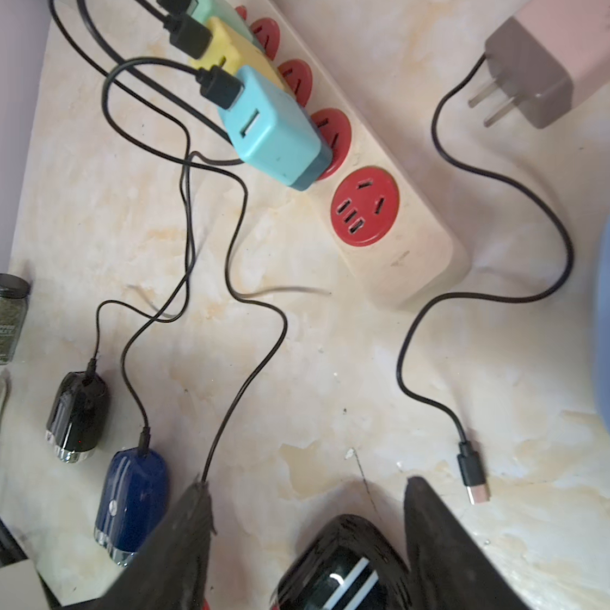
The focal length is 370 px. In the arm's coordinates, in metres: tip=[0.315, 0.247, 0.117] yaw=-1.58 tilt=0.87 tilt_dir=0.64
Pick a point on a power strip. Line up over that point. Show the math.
Power strip: at (398, 263)
Going straight down, the gripper lands at: (433, 442)
Offset right in the image ≈ -0.002 m
Offset up in the image ≈ 0.077 m
Image right, in the arm's axes = (cos(yaw), sin(yaw)) = (cos(-1.58), sin(-1.58)) = (-0.009, -1.000)
Image up, in the arm's axes = (-sin(yaw), cos(yaw)) = (1.000, -0.009)
Move = offset right × image right + offset up × image up = -0.002 × (-0.009, -1.000) + 0.077 × (1.000, -0.009) = (0.077, 0.001) m
New position = tip + move = (0.315, 0.247) + (0.077, 0.001) = (0.392, 0.248) m
Distance to move = √(0.077² + 0.001²) = 0.077 m
Lined up before the move (within 0.02 m)? 0.077 ≥ 0.02, so no
